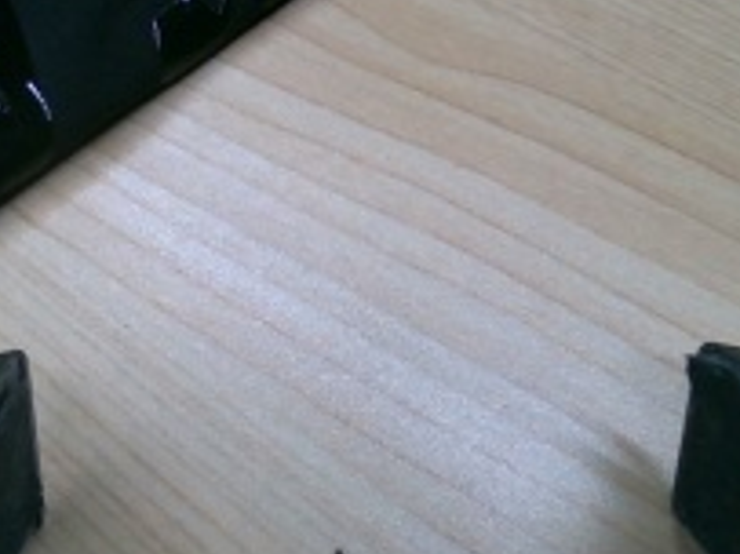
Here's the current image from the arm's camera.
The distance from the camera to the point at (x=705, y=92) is 14.8 cm.
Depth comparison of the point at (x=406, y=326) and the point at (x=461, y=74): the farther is the point at (x=461, y=74).
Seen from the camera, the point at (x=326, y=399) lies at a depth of 11.0 cm.
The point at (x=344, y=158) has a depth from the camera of 13.3 cm.
